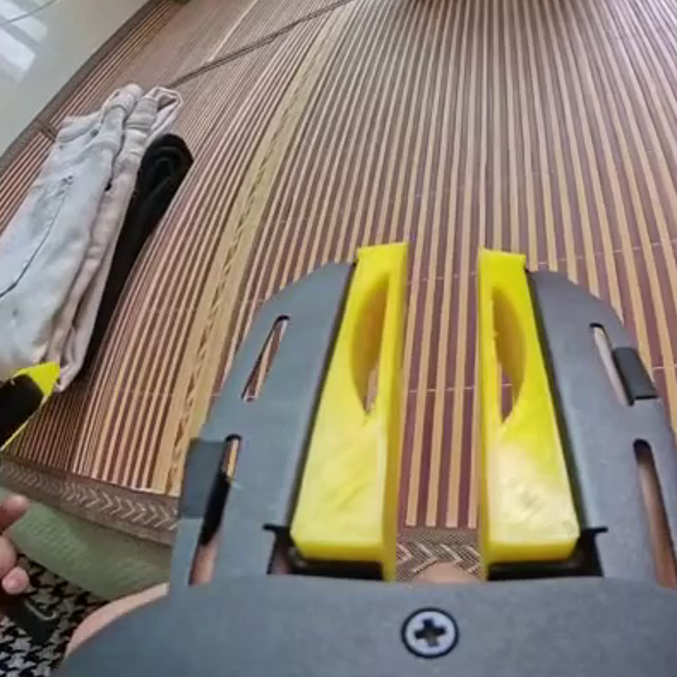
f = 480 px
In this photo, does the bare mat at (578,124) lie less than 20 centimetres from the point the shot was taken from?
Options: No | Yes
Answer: No
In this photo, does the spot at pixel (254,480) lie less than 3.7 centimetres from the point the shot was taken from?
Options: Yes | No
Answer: No
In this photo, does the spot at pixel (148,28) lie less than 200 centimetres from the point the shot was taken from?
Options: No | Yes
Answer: Yes
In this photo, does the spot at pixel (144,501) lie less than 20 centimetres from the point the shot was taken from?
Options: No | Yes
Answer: No
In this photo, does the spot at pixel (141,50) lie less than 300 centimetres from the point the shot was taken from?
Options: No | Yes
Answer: Yes
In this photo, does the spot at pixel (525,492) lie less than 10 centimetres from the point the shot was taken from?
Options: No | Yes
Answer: Yes
